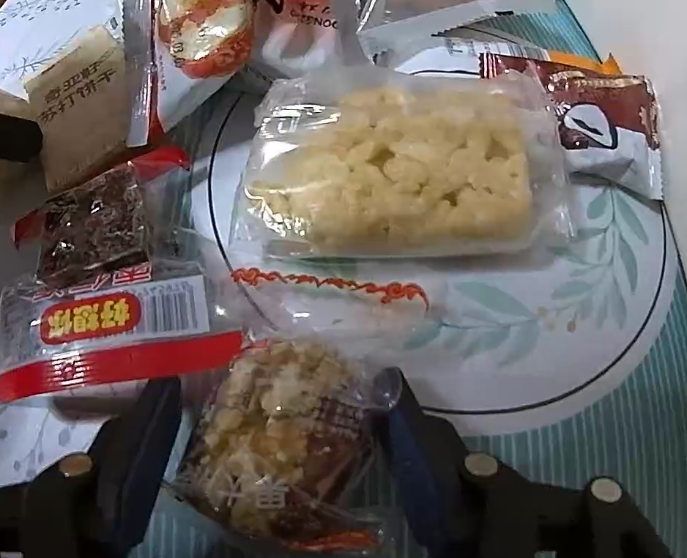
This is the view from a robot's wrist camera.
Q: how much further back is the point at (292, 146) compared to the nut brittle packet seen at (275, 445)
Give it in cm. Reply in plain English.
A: The offset in depth of the point at (292, 146) relative to the nut brittle packet seen at (275, 445) is 4.1 cm.
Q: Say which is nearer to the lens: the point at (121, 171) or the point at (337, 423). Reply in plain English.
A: Comparing how far the point at (121, 171) and the point at (337, 423) are from the camera, the nearer is the point at (337, 423).
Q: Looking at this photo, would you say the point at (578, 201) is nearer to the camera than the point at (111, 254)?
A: No
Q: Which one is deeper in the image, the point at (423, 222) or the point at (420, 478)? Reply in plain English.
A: Of the two, the point at (420, 478) and the point at (423, 222), the farther is the point at (423, 222).
